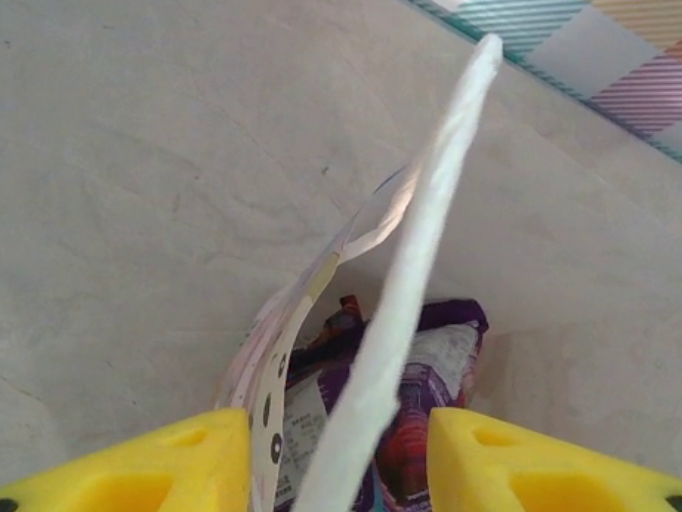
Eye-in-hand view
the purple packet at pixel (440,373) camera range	26 centimeters
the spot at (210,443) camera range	8 centimeters
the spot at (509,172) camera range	18 centimeters
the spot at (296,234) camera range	42 centimeters
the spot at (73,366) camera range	34 centimeters
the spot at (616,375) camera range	25 centimeters
